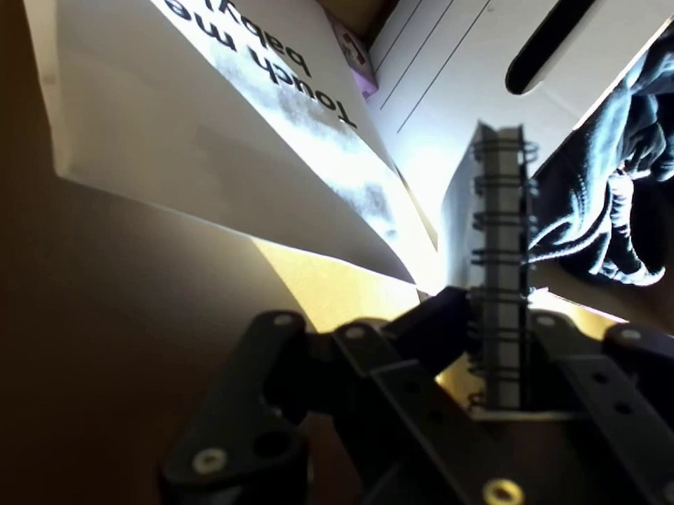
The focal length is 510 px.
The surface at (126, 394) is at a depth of 17 cm.
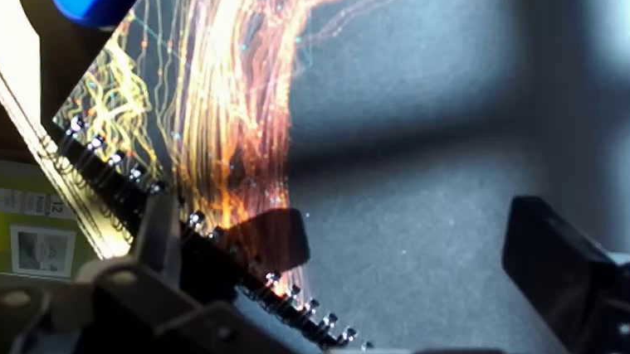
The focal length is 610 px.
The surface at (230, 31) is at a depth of 20 cm.
